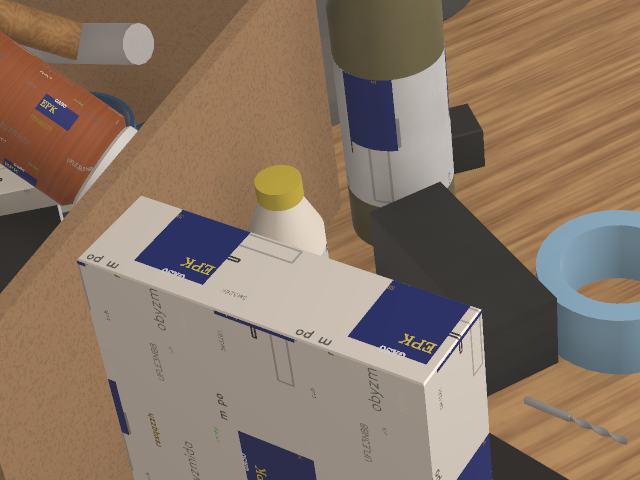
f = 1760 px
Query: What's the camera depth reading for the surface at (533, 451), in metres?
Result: About 1.095 meters.
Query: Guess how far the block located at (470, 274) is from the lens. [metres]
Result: About 1.137 meters.
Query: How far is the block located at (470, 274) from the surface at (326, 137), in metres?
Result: About 0.168 meters.
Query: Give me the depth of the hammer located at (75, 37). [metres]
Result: About 1.147 meters.
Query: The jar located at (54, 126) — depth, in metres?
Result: About 1.048 meters.
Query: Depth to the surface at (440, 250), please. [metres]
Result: About 1.157 meters.
